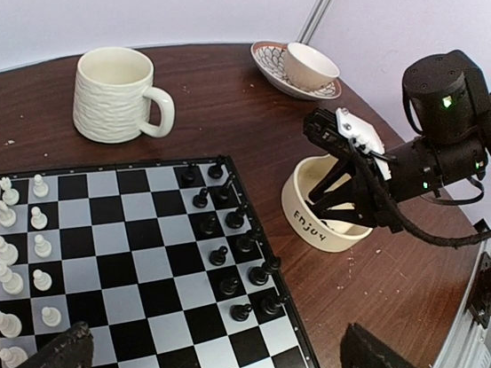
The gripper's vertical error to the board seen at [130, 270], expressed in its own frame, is 8.1 cm down.
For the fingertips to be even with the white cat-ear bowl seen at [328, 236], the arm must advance 20.9 cm.
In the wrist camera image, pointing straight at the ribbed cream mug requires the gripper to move up.
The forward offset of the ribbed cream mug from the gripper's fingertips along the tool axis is 24.5 cm.
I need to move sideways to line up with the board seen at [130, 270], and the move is 7.6 cm left.
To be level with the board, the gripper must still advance 13.4 cm.
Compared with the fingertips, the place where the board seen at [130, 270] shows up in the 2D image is higher.
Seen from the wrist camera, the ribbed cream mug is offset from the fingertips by 10.9 cm left.
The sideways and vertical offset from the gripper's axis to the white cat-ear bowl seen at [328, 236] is 12.6 cm right and 9.5 cm down.
